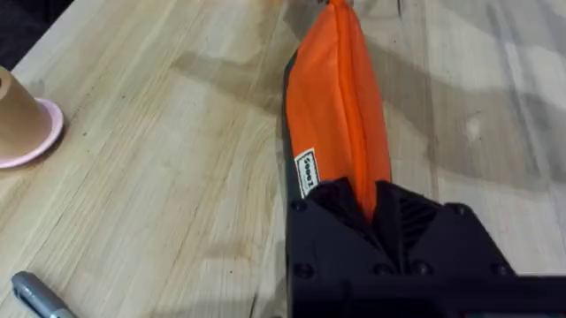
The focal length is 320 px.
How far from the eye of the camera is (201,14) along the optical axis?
40.8cm

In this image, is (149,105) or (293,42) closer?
(149,105)

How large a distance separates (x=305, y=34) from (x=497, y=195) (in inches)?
10.46

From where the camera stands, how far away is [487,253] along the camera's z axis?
0.106m

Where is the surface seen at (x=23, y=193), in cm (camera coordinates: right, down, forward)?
(-22.0, 2.6, 27.5)

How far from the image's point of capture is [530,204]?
0.271 metres

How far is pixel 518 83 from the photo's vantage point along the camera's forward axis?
1.135 feet

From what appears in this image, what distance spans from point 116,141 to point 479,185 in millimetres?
332

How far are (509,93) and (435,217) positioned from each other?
29.5cm

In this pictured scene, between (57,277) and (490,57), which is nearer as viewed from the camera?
(57,277)

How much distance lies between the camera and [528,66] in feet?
1.181

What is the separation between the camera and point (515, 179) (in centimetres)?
28.4

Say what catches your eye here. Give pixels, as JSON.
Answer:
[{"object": "bag", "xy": [336, 106]}]

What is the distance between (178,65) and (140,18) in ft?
0.350

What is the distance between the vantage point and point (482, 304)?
85 millimetres

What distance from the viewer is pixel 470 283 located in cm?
9.1

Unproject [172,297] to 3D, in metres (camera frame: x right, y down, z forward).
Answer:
(-0.077, 0.097, 0.232)

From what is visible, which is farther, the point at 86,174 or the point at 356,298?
the point at 86,174
